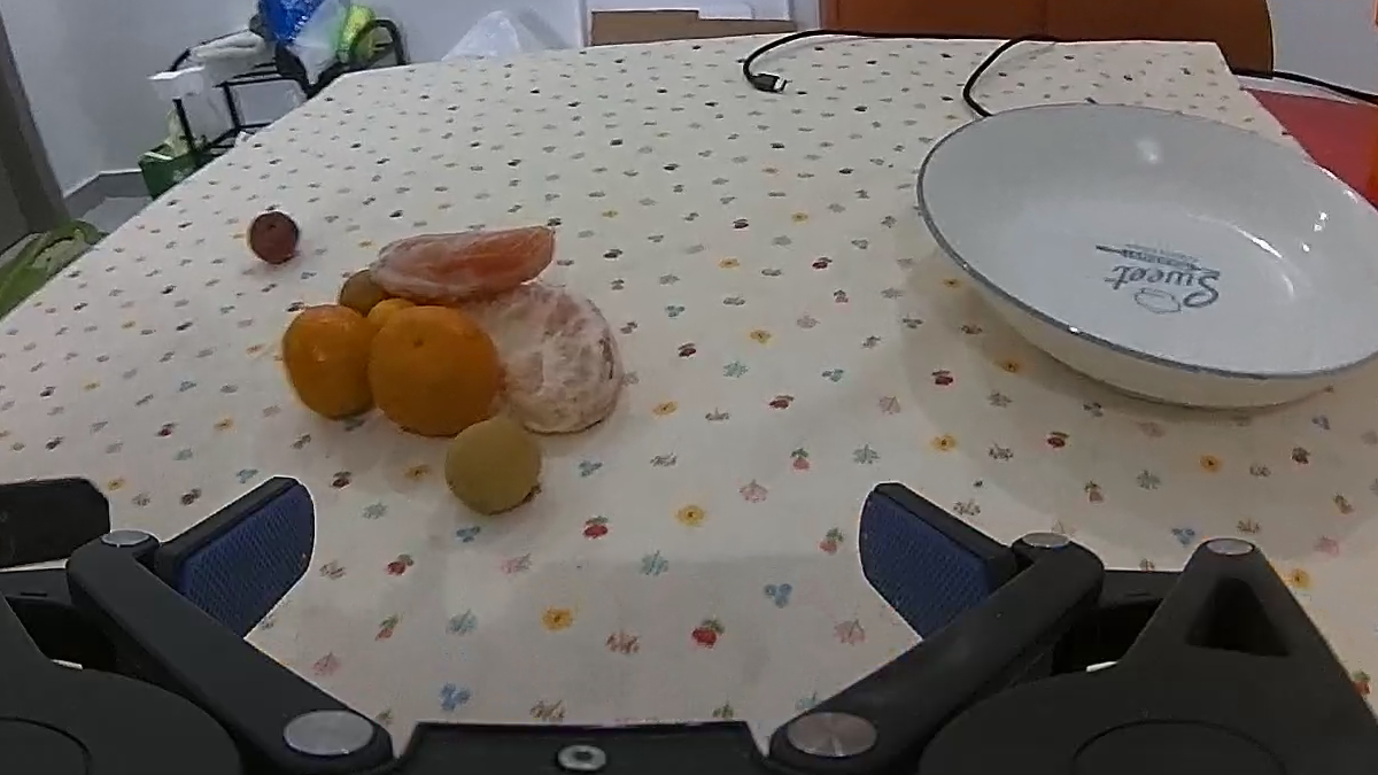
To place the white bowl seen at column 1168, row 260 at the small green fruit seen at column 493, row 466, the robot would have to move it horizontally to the left in the image.
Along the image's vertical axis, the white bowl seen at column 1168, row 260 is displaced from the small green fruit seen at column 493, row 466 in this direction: up.
